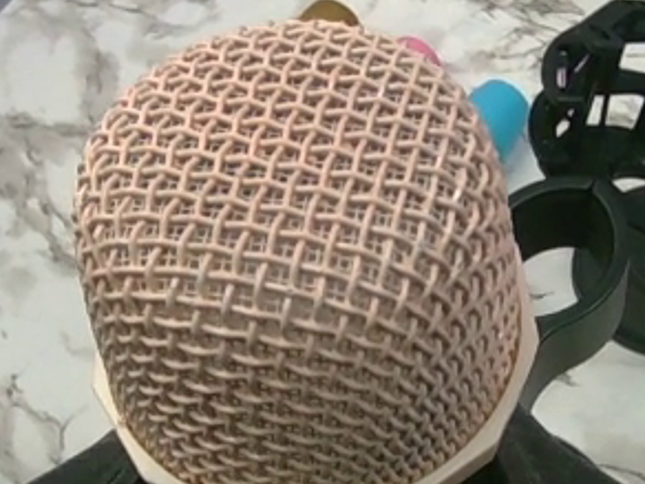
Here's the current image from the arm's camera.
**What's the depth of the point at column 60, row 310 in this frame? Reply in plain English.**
Looks like 566 millimeters.

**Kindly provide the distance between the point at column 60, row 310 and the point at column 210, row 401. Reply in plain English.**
Somewhere around 506 millimeters.

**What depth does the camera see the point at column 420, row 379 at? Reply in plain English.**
88 millimeters or so.

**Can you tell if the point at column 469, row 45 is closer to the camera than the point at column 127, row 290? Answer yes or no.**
No

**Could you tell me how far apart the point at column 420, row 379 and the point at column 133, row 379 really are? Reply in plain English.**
About 29 millimeters.

